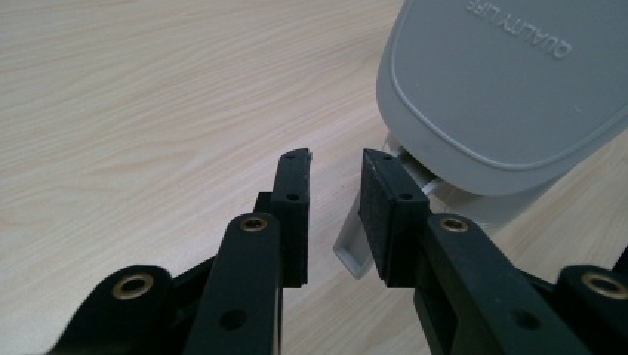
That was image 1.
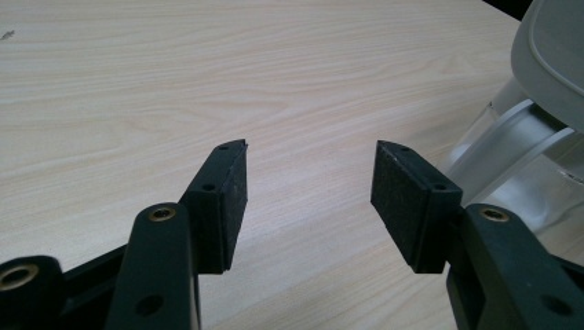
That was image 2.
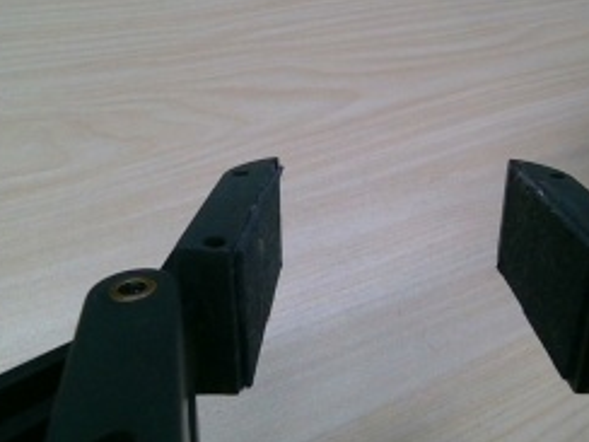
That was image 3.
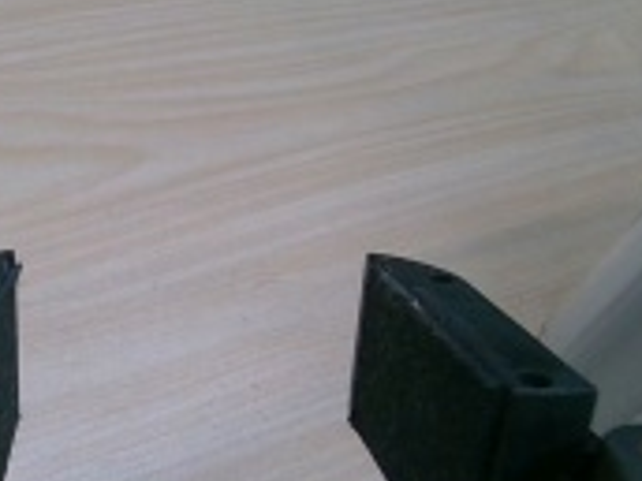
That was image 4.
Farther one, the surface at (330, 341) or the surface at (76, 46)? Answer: The surface at (76, 46) is further away.
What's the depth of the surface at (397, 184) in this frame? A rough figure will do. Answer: The camera is 28 cm from the surface at (397, 184).
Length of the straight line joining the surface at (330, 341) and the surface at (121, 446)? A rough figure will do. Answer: About 7 cm, straight-line.
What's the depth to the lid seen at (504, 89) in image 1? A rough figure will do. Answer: Roughly 11 cm from the viewpoint.
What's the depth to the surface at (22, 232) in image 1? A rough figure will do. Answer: 18 cm from the camera.
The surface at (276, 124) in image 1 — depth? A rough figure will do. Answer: Maybe 26 cm.
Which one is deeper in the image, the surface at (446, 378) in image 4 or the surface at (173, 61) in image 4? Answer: The surface at (173, 61) in image 4, I'd say.
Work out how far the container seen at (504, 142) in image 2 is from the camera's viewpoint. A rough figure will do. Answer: The container seen at (504, 142) in image 2 sits about 14 cm away.
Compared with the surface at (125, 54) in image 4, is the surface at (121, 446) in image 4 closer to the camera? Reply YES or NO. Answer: YES.
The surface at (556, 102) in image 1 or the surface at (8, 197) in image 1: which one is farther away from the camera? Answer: That's the surface at (8, 197) in image 1.
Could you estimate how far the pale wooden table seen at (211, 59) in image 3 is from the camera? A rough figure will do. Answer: About 25 cm from the camera.
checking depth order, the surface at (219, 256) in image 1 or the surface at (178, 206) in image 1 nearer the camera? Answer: Pretty sure it's the surface at (219, 256) in image 1.
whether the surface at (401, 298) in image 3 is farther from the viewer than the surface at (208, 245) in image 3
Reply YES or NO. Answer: YES.
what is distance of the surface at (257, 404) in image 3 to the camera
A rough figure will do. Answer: Somewhere near 15 cm.
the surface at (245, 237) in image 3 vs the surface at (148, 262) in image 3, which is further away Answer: The surface at (148, 262) in image 3 is deeper.
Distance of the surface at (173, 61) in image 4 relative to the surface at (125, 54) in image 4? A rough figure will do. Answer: I get 2 cm.
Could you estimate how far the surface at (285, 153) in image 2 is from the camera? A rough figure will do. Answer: I'd estimate 21 cm.
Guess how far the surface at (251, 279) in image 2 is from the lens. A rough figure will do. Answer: The camera is 15 cm from the surface at (251, 279) in image 2.
